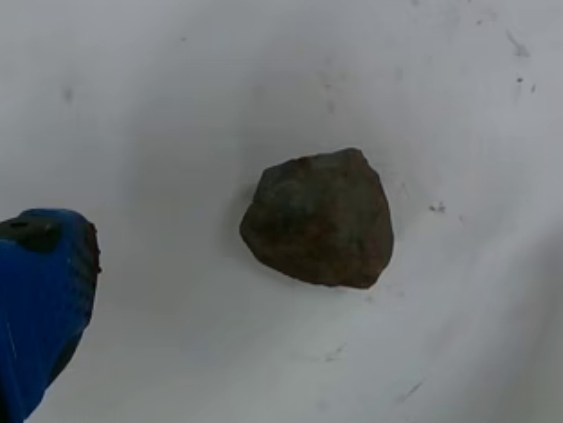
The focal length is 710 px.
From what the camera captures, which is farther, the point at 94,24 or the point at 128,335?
the point at 128,335

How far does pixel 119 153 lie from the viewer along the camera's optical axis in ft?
0.410

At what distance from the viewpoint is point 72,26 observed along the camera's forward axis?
0.117 meters

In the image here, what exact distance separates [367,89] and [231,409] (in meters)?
0.071

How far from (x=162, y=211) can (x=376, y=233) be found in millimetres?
39

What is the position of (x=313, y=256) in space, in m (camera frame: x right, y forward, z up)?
(0.005, 0.114, -0.007)

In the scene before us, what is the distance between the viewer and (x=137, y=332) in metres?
0.138

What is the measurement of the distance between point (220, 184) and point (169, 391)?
0.149 ft

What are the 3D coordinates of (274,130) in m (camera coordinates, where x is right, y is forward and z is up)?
(-0.001, 0.125, 0.014)

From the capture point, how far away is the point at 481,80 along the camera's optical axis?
12.3 cm

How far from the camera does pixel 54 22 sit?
0.117 meters

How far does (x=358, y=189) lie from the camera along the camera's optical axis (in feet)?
0.376

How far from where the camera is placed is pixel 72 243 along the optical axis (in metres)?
0.106

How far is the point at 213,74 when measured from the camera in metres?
0.121

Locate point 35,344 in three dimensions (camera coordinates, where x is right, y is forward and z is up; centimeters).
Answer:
(-3.4, 9.8, -1.8)

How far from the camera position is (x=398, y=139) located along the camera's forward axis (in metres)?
0.126

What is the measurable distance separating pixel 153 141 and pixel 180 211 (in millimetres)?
14

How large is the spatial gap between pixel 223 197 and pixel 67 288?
35 mm

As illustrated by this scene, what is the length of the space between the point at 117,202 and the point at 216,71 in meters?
0.030
